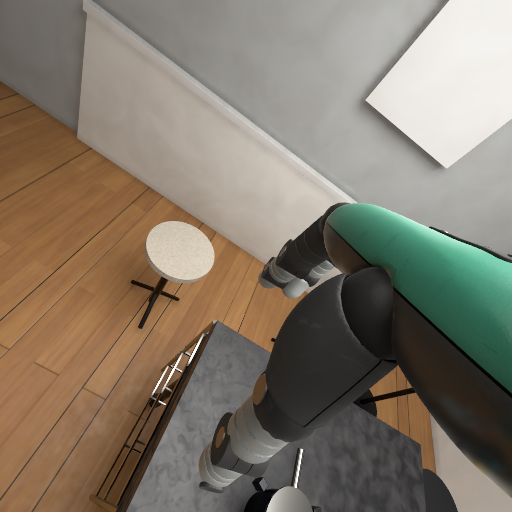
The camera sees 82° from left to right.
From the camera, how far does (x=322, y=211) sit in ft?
6.807

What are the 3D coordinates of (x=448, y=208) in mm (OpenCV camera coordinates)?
(1208, -298, 1844)

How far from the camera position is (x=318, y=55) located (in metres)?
1.524

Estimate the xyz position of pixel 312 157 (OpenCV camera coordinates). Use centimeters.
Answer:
(36.3, -63.4, 189.1)

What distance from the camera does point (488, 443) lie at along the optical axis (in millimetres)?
60

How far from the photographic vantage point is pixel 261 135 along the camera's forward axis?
1834 millimetres

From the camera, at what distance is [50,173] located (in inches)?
80.04

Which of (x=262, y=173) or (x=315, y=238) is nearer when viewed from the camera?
(x=315, y=238)

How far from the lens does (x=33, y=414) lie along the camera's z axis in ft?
4.432

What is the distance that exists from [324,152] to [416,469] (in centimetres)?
163.5

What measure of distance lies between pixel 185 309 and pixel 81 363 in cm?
66.3

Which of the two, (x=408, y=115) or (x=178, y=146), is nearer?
(x=408, y=115)

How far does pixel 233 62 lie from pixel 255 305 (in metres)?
1.626

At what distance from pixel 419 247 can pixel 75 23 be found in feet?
8.153

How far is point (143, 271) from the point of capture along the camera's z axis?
1994 millimetres

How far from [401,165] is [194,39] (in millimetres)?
1394

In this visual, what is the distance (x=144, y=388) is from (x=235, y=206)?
1.373 m

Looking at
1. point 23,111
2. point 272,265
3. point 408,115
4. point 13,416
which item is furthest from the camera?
point 23,111

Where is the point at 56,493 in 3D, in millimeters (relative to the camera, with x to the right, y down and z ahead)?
(-853, 1016, 1257)

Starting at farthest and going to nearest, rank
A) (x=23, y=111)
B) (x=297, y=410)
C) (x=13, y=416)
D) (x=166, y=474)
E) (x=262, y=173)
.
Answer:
(x=23, y=111) → (x=262, y=173) → (x=13, y=416) → (x=166, y=474) → (x=297, y=410)

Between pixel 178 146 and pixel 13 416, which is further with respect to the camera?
pixel 178 146

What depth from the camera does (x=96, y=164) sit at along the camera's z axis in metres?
2.267

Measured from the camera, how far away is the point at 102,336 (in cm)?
166.2
